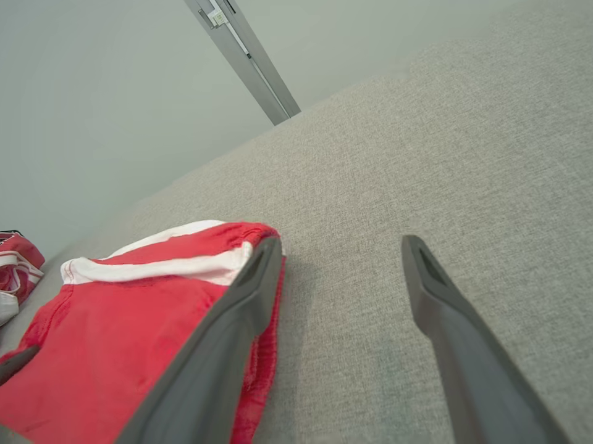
How far does the camera sit from the spot at (x=81, y=172)? [centimetres] Round it.
69 centimetres.
How much distance separates the camera from the spot at (x=99, y=29)? [centimetres] Round it.
51 centimetres.
For the spot at (x=370, y=427) and the spot at (x=319, y=365), which is farther from the camera?
The spot at (x=319, y=365).
i need the depth for the spot at (x=514, y=200)
[centimetres] Round it.
14 centimetres.
Check if the spot at (x=160, y=58) is closer to camera than the spot at (x=573, y=396).
Nope.
Calculate the distance from the spot at (x=81, y=172) to the spot at (x=160, y=58). [centimetres] Round it.
33 centimetres.
